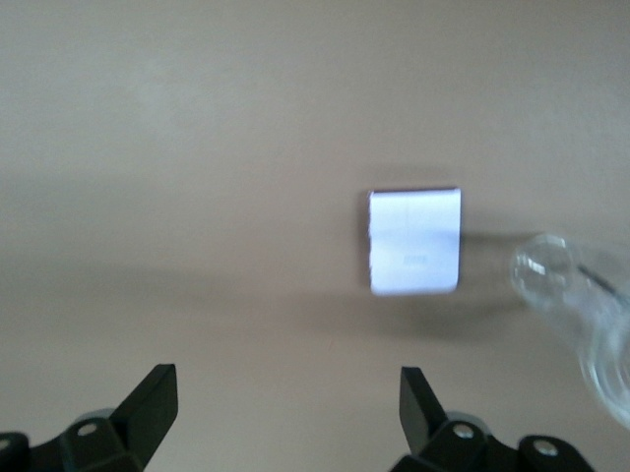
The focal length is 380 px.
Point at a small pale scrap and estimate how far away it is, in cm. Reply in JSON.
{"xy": [414, 223], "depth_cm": 31.1}
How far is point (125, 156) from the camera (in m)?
0.320
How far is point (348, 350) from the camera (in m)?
0.349
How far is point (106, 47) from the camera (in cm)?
30.2
